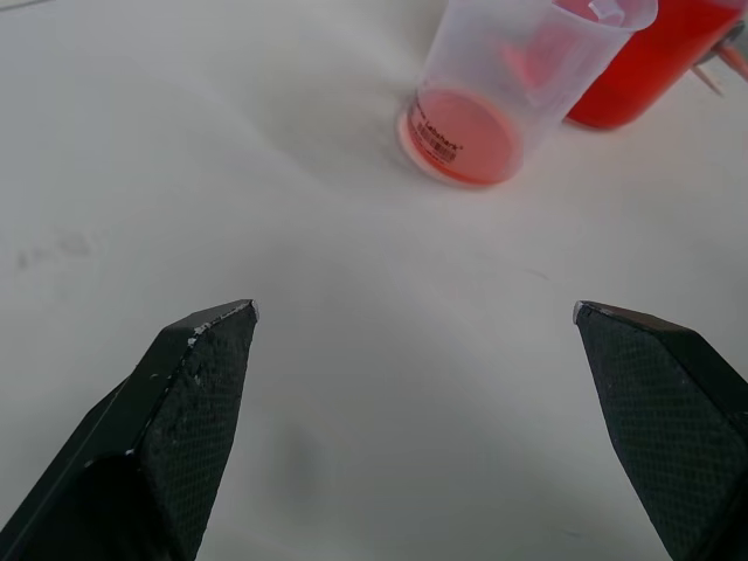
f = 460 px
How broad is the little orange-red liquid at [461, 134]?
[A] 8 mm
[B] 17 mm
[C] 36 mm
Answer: C
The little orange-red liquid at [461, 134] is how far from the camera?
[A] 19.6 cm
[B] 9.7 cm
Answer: A
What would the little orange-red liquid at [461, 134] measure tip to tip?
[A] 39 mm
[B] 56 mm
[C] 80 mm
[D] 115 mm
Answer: B
